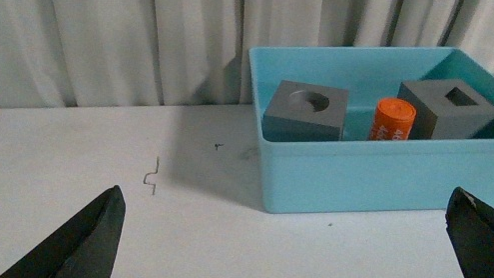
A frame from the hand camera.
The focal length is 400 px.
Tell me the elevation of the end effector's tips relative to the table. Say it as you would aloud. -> ten inches
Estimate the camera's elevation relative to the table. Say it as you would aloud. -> thirteen inches
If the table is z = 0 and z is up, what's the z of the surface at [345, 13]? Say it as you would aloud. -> six inches
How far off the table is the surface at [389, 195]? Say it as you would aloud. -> one inch
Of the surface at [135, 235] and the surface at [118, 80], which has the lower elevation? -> the surface at [135, 235]
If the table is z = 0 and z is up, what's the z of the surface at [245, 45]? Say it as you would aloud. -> four inches
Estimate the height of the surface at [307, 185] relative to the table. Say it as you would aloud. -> two inches
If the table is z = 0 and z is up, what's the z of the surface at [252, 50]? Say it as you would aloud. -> four inches
